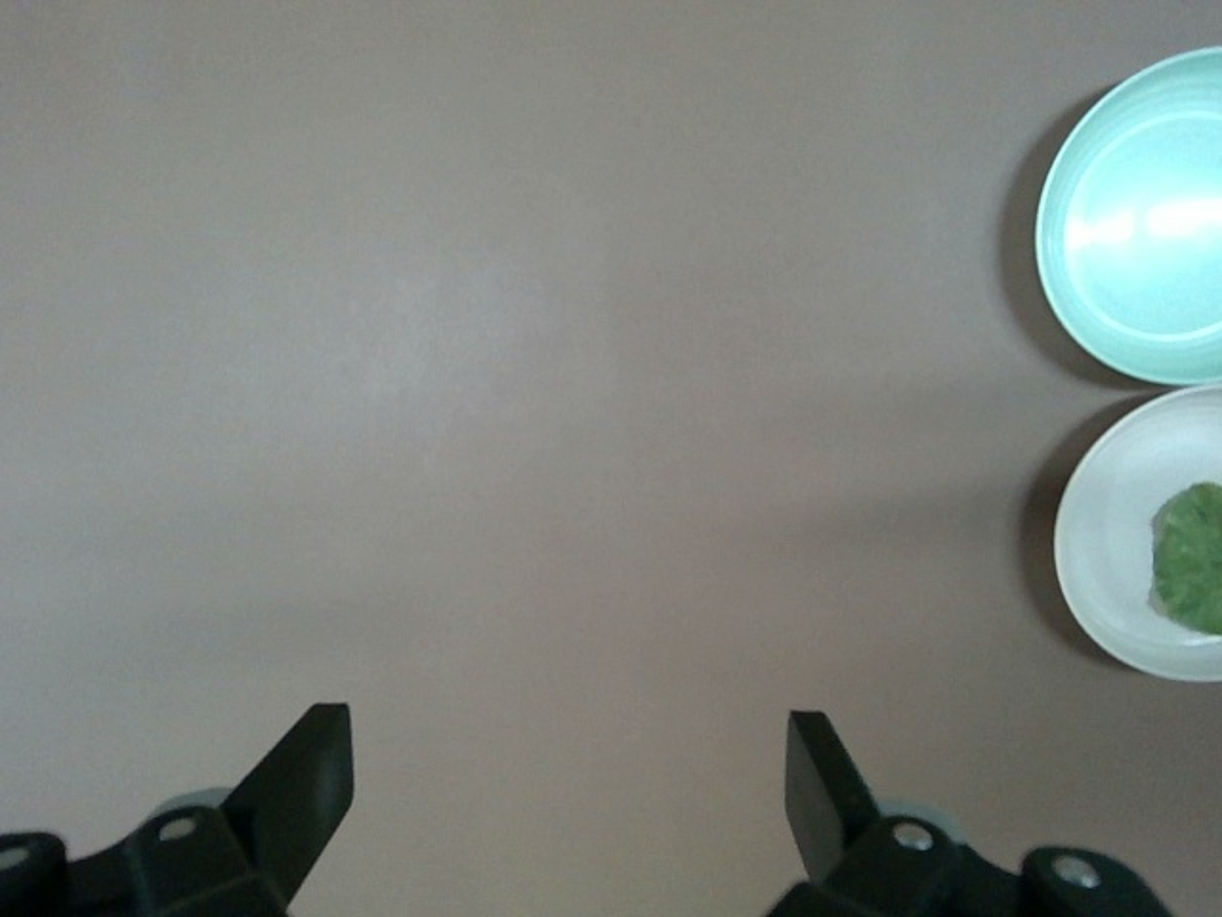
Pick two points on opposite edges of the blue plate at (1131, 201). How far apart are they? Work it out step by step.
True span: about 17.5 cm
Edge pixels: (1128, 81), (1128, 373)
Span in pixels = 373 - 81 = 292 px
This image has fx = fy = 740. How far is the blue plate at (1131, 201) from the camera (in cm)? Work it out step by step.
Distance from the camera = focal length * true span / span in pixels = 740 * 17.5 / 292 = 44.3 cm
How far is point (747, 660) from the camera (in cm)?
54.0
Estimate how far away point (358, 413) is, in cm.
53.8
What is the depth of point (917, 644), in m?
0.528
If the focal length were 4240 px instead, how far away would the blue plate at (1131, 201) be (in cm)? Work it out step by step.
Distance from the camera = focal length * true span / span in pixels = 4240 * 17.5 / 292 = 254.1 cm
